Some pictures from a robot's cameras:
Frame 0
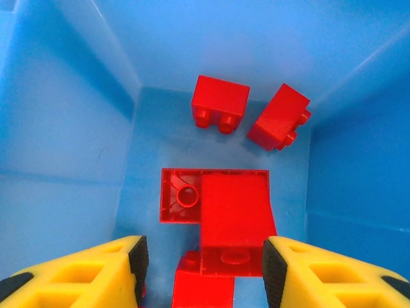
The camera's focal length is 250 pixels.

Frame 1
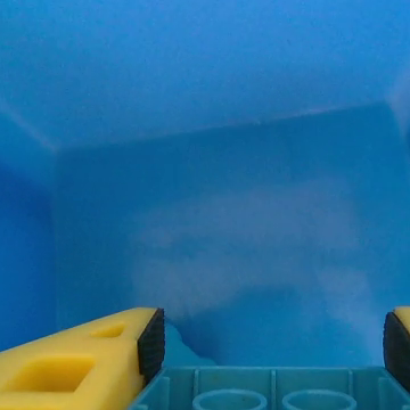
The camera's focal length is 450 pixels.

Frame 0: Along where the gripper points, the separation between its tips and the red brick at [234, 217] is 2.0 centimeters.
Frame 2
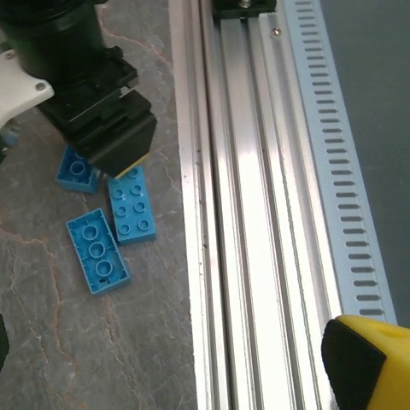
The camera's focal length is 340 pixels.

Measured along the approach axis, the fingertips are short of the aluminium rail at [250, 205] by 20.2 centimeters.
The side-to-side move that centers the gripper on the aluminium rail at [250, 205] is 7.6 centimeters to the right.
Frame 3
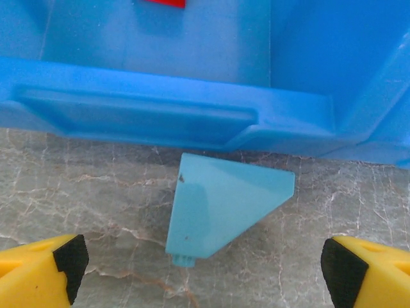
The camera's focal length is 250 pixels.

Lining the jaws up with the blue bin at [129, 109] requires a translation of 2.5 centimeters to the left and 5.0 centimeters up.
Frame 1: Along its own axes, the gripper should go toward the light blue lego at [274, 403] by 0.0 centimeters to the right and 0.4 centimeters down.
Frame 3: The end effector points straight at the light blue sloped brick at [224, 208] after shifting 0.7 centimeters to the right and 1.1 centimeters up.
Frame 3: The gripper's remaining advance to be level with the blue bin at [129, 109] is 1.0 centimeters.
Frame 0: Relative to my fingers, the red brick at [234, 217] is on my right.
